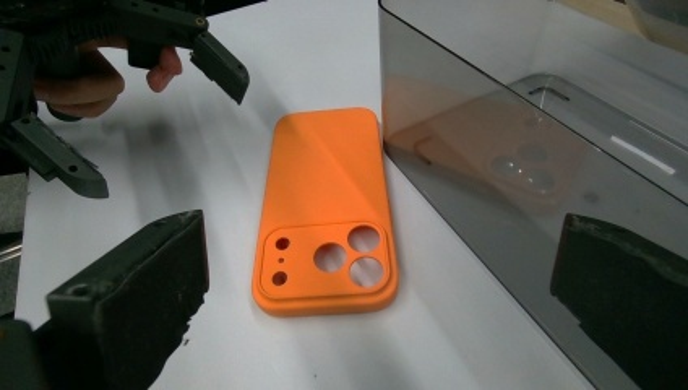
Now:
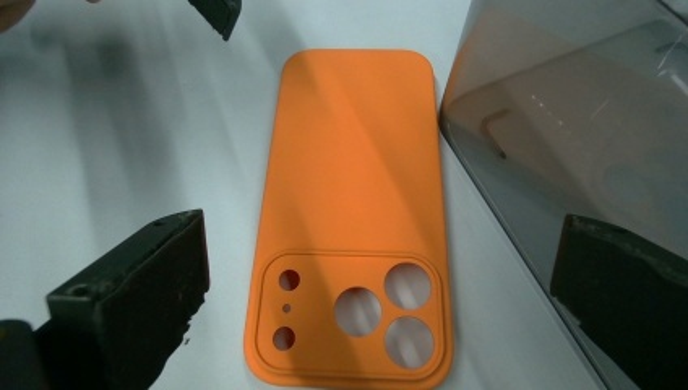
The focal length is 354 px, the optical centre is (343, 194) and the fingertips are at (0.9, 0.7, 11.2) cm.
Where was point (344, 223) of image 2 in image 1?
[318, 207]
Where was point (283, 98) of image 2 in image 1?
[275, 142]
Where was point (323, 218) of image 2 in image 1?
[304, 206]
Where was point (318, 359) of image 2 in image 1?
[304, 288]
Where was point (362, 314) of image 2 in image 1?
[334, 262]
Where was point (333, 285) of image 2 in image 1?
[312, 243]
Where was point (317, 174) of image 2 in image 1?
[299, 182]
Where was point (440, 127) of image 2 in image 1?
[385, 150]
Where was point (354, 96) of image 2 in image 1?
[323, 136]
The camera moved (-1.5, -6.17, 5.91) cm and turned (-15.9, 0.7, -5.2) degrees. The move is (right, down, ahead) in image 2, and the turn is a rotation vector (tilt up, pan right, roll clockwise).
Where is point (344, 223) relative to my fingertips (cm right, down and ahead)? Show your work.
Match in image 1: (318, 207)
Lens distortion: small
Without the rotation = (318, 207) rotated by (15.9, -0.7, 5.2) degrees = (316, 105)
Parallax in y = 105 - 223 = -118 px
Pixels from centre = 105 - 194 = -89 px
Depth = (focal length * move down - pixels from centre * move ahead) / parallax = (354 * (-6.17) - (-89) * 5.91) / (-118) = (-2184.18 - (-525.99)) / (-118) = -1658.19 / (-118) = 14.1 cm
Right of the camera = (x - centre x) * depth / focal length = (344 - 343) * 14.1 / 354 = 0.0 cm
Down from the camera = (y - centre y) * depth / focal length = (223 - 194) * 14.1 / 354 = 1.2 cm
Offset = (right, down, depth) - fingertips = (0.0, 1.2, 14.1) - (0.9, 0.7, 11.2) = (-0.9, 0.5, 2.9) cm
Would the fingertips close on that exact spot? no
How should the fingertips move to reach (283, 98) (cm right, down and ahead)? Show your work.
Match in image 1: (275, 142)
Lens distortion: small
Without the rotation = (275, 142) rotated by (15.9, -0.7, 5.2) degrees = (274, 27)
Parallax in y = 27 - 98 = -71 px
Pixels from centre = 27 - 194 = -167 px
Depth = (focal length * move down - pixels from centre * move ahead) / parallax = (354 * (-6.17) - (-167) * 5.91) / (-71) = (-2184.18 - (-986.97)) / (-71) = -1197.21 / (-71) = 16.9 cm
Right of the camera = (x - centre x) * depth / focal length = (283 - 343) * 16.9 / 354 = -2.9 cm
Down from the camera = (y - centre y) * depth / focal length = (98 - 194) * 16.9 / 354 = -4.6 cm
Offset = (right, down, depth) - fingertips = (-2.9, -4.6, 16.9) - (0.9, 0.7, 11.2) = (-3.8, -5.3, 5.7) cm
Would the fingertips close on that exact spot? no
